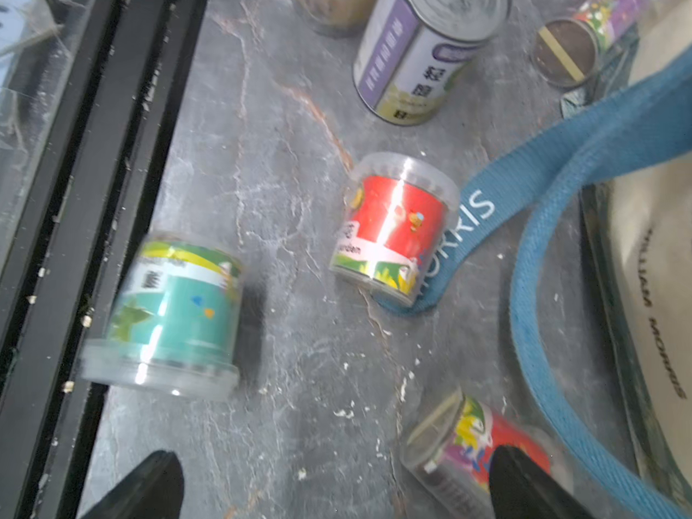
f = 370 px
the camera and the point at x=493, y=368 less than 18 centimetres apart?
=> nope
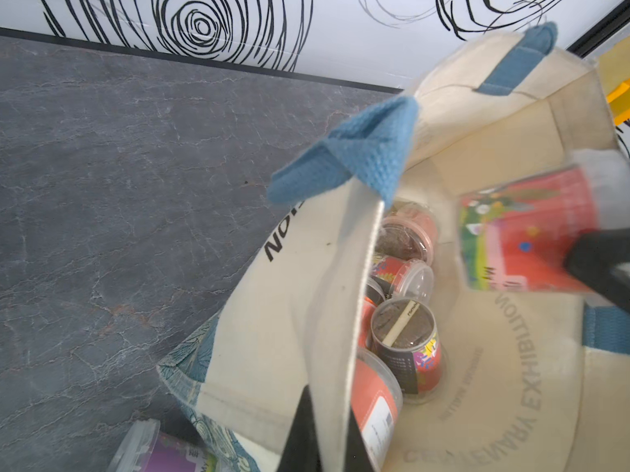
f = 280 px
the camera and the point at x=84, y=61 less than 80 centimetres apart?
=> yep
